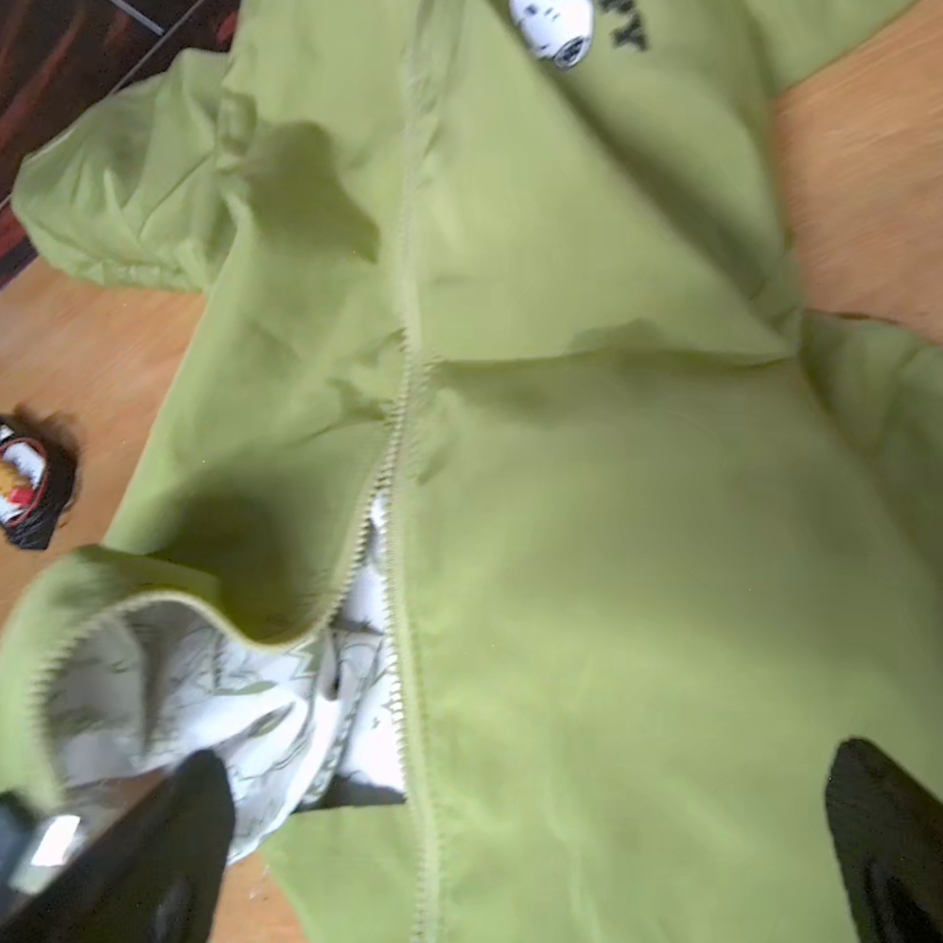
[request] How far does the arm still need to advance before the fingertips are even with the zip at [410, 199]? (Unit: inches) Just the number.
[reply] 9.0
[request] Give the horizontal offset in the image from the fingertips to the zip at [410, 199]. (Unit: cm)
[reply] left: 4.6
